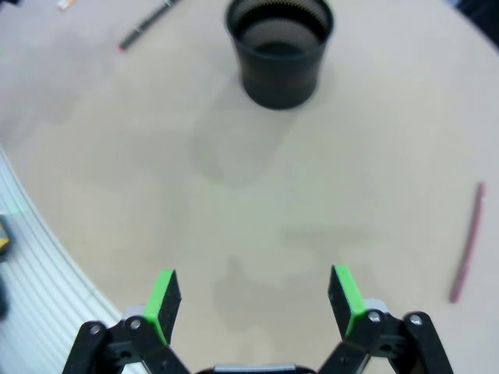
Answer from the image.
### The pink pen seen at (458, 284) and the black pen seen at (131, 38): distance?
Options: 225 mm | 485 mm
485 mm

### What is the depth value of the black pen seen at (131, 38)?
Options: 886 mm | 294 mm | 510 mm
294 mm

